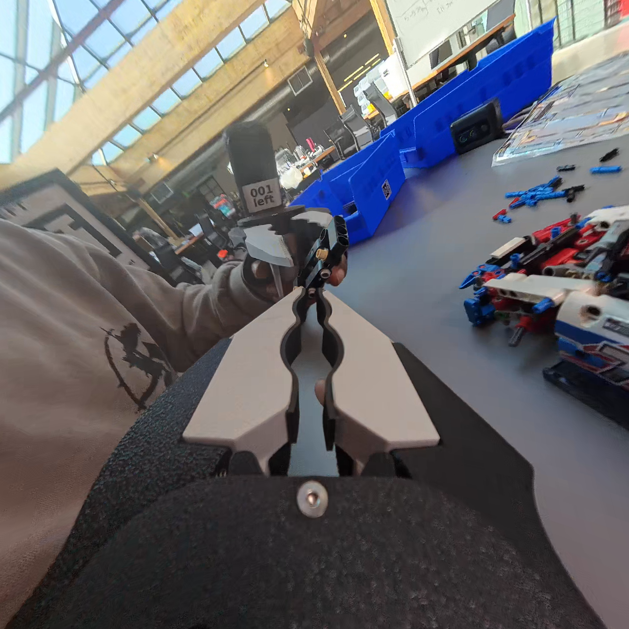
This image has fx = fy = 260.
<question>Work out how far pixel (x=20, y=549) is from the camera's viewpoint.
Options: 11.0 inches | 2.7 inches | 5.4 inches</question>
<answer>5.4 inches</answer>
<question>Out of pixel (x=596, y=600) and pixel (x=66, y=428), which one is the farther away?
Options: pixel (x=66, y=428) | pixel (x=596, y=600)</question>
<answer>pixel (x=66, y=428)</answer>
<question>Estimate depth: pixel (x=221, y=235).
Options: 305.5 inches | 184.4 inches</question>
<answer>184.4 inches</answer>
<question>In this picture, how far from the camera is pixel (x=52, y=321)?
Options: 20.2 inches | 9.5 inches | 43.1 inches | 92.0 inches</question>
<answer>9.5 inches</answer>
<question>How far off is pixel (x=432, y=27) from whoever took this picture?
Options: 239.5 inches | 85.6 inches | 143.2 inches</question>
<answer>85.6 inches</answer>
<question>How far into the scene is pixel (x=425, y=34), counting from the camera?
Options: 163.2 inches | 86.6 inches</question>
<answer>86.6 inches</answer>
